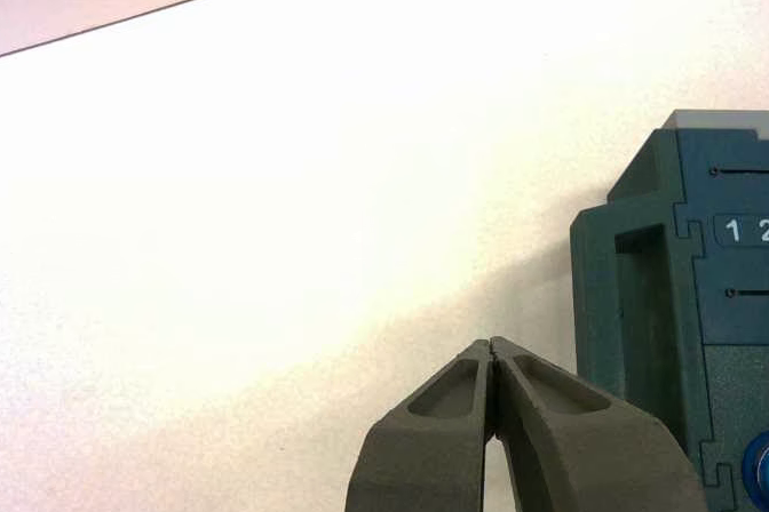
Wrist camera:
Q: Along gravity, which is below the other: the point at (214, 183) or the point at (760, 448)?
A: It's the point at (214, 183).
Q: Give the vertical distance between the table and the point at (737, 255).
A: Its height is 8.6 centimetres.
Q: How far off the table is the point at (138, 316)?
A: It's 0.0 centimetres up.
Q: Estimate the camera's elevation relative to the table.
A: It's 28.2 centimetres up.
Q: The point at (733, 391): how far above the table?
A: It's 8.6 centimetres up.
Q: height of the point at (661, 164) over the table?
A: It's 8.5 centimetres up.
